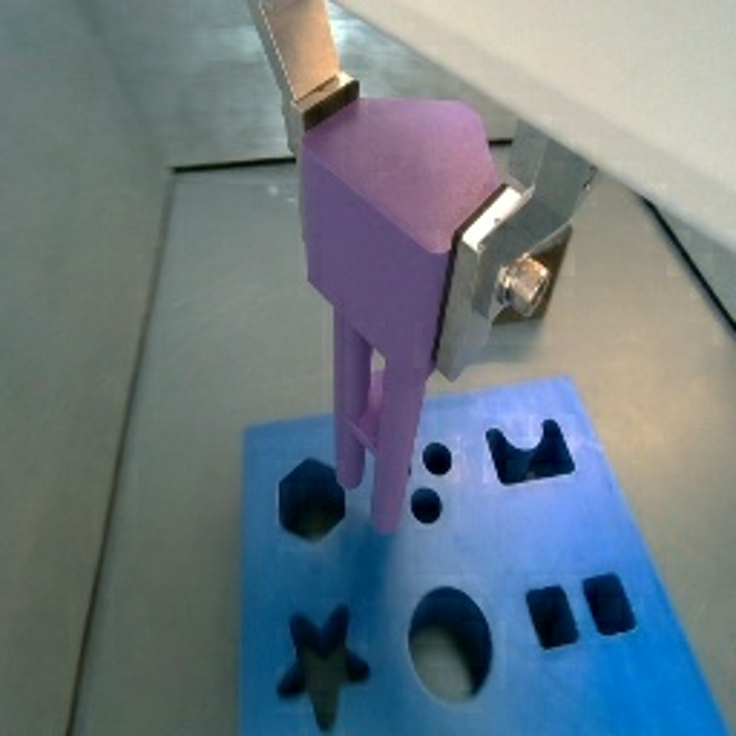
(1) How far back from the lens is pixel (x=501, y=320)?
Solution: 406 mm.
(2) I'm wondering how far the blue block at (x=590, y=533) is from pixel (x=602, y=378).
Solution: 155 mm.
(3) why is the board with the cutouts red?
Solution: it's not red, the board with the cutouts is blue.
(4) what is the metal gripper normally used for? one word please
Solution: grasping
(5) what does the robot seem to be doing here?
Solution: it looks like it's trying to fit the purple two-pronged piece into the matching pair of round holes.
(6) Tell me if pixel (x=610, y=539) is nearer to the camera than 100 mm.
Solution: No.
